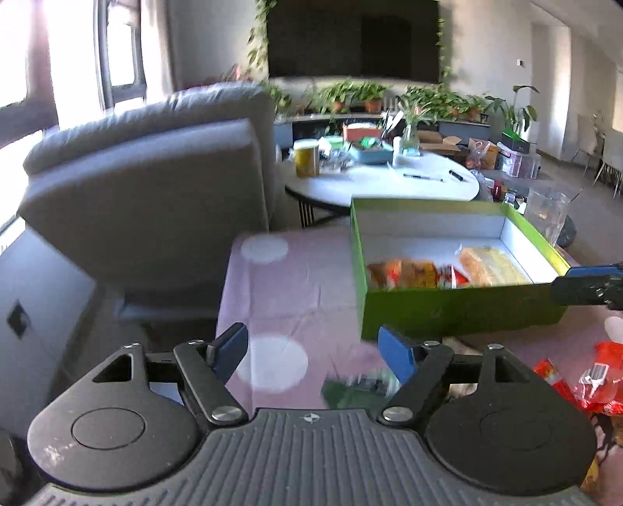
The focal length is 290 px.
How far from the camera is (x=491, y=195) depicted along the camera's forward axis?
90.2 centimetres

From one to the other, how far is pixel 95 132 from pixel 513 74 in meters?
3.730

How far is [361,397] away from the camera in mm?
235

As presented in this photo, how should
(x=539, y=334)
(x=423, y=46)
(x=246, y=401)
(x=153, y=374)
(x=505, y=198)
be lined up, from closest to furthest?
1. (x=153, y=374)
2. (x=246, y=401)
3. (x=539, y=334)
4. (x=505, y=198)
5. (x=423, y=46)

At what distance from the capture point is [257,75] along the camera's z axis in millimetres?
2033

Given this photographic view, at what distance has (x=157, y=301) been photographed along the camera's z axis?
2.639 ft

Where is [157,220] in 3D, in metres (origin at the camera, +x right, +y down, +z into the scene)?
(-0.300, -0.080, 0.505)

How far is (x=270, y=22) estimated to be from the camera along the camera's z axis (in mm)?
1760

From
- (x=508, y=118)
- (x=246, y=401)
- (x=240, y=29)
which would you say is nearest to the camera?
(x=246, y=401)

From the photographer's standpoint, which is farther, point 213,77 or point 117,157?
point 213,77

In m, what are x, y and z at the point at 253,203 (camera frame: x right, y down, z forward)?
(-0.110, -0.110, 0.535)

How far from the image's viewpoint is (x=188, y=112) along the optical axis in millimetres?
445

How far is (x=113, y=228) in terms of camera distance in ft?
1.611

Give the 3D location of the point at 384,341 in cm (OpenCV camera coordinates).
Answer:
(3.2, 3.6, 12.5)

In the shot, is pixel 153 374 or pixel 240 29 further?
pixel 240 29

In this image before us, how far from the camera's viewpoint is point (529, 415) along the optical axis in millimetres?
49

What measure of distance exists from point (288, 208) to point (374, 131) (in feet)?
2.028

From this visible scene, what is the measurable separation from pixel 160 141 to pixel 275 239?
26.0 centimetres

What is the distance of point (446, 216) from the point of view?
0.420 metres

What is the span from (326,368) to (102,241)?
1.810 ft

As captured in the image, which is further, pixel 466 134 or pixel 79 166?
pixel 466 134

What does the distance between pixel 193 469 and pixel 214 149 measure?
44.4 cm
